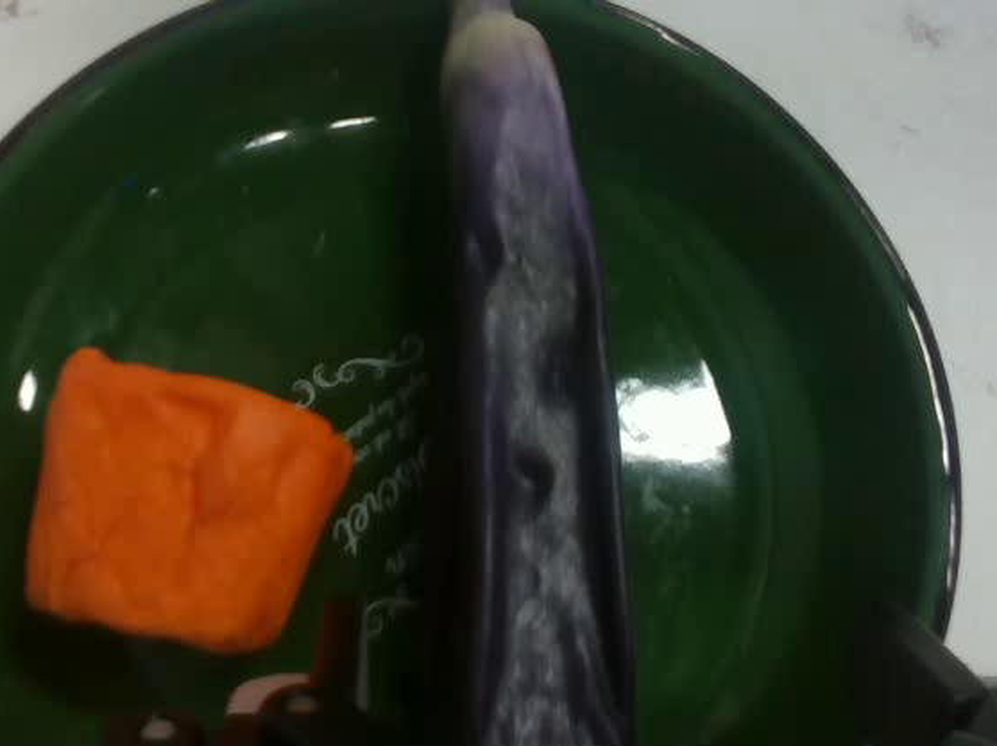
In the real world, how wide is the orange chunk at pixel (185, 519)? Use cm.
5.2
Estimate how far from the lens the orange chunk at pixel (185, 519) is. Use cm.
19.0
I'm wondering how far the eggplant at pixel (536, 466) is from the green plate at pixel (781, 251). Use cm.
9.2
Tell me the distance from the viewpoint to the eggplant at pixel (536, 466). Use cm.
20.6
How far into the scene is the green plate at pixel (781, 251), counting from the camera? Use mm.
254
